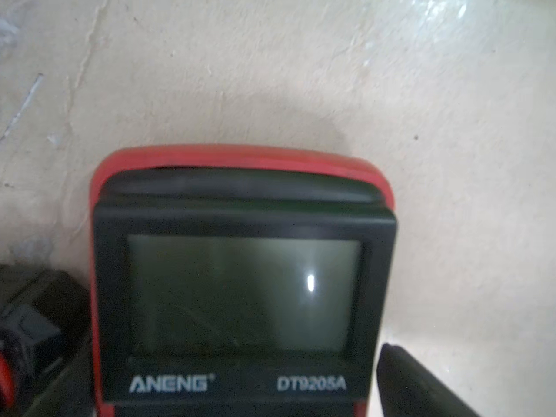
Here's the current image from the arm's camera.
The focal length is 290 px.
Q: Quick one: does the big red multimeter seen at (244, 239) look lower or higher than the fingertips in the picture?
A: higher
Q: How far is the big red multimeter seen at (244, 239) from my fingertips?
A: 0.045 meters
